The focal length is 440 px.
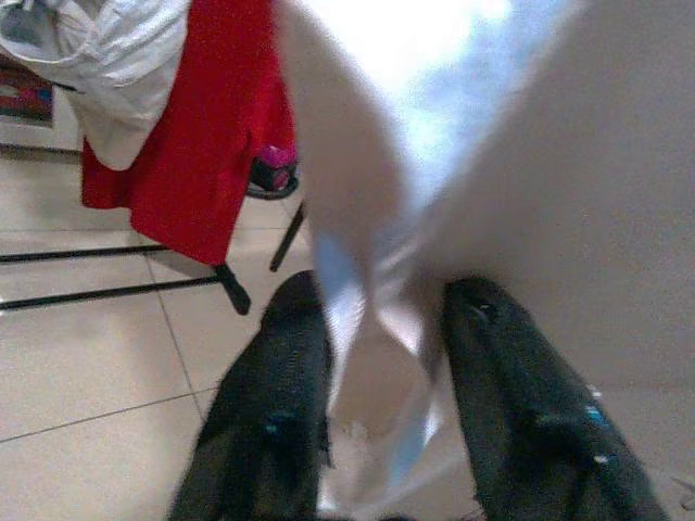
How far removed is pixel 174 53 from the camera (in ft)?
2.17

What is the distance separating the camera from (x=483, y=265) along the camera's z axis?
91mm

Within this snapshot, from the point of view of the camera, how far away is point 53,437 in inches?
30.07

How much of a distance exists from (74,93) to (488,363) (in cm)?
76.5

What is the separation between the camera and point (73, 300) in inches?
36.84

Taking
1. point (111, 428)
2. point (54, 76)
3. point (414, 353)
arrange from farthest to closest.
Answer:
1. point (111, 428)
2. point (54, 76)
3. point (414, 353)

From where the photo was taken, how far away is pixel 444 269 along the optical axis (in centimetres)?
8.9

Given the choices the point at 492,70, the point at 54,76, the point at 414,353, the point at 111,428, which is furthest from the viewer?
the point at 111,428

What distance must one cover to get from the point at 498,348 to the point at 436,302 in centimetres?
2.4

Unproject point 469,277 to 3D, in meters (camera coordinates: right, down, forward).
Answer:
(0.024, 0.003, 0.090)

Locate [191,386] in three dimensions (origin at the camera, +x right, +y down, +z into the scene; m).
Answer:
(-0.328, 0.257, 0.918)

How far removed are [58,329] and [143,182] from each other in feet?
1.11

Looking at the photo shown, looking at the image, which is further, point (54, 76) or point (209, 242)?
point (209, 242)

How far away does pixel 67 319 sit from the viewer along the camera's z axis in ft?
2.96

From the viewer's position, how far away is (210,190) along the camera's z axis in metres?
0.88

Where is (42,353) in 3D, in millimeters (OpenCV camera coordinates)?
(-587, 173, 845)

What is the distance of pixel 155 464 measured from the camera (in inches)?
31.60

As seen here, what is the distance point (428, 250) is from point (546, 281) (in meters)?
0.03

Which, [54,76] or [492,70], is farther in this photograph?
[54,76]

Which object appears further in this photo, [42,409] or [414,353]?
[42,409]

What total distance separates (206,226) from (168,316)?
23.8 centimetres

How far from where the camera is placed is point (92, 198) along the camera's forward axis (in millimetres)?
928
